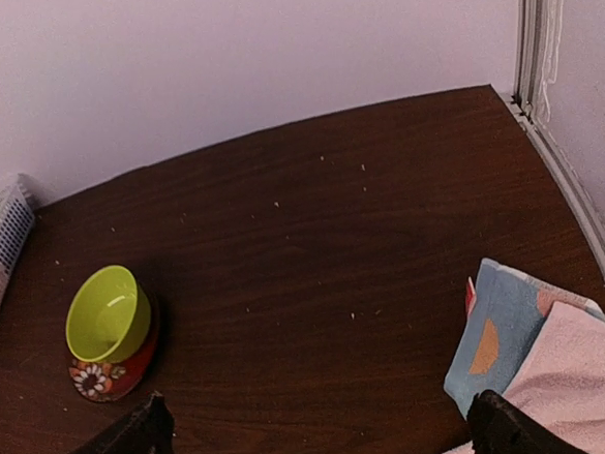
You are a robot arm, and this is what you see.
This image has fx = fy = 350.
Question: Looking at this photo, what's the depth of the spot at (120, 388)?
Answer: 31 centimetres.

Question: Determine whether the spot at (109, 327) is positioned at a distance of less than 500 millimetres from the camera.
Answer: Yes.

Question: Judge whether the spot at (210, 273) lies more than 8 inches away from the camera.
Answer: Yes.

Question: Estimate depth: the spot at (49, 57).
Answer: 40 centimetres.

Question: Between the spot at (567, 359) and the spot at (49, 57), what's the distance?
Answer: 71 centimetres.

